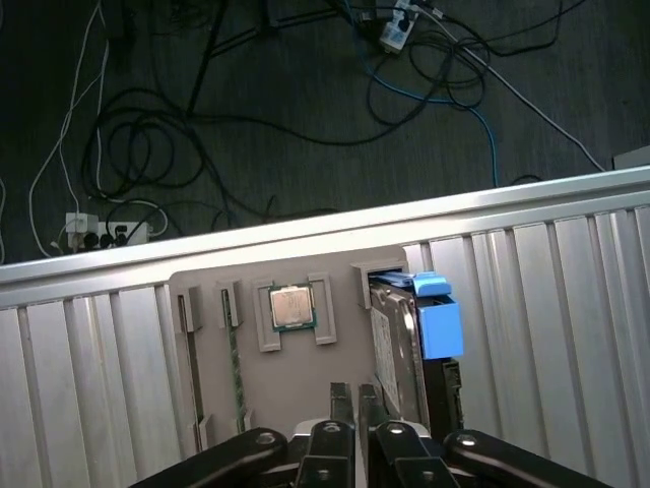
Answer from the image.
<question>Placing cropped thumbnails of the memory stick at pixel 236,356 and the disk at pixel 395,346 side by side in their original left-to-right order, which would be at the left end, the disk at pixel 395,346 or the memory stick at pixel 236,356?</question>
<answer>The memory stick</answer>
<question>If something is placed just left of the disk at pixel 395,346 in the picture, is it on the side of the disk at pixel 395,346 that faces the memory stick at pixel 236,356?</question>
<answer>Yes</answer>
